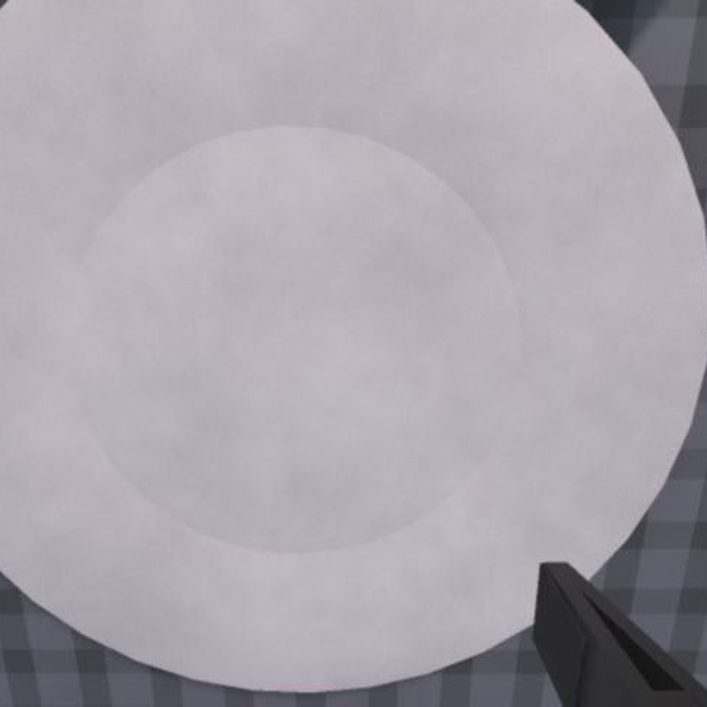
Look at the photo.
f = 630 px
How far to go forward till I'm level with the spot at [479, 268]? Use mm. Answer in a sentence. Along the tool axis, the spot at [479, 268] sits beyond the tool tip by 118 millimeters.
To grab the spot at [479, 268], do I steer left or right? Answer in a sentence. Relative to my fingers, the spot at [479, 268] is on my right.
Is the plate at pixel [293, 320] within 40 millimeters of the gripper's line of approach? yes
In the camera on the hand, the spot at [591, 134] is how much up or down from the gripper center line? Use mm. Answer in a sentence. In the wrist camera image, the vertical offset of the spot at [591, 134] from the gripper's pointing line is 76 millimeters up.
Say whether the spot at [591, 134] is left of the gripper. no
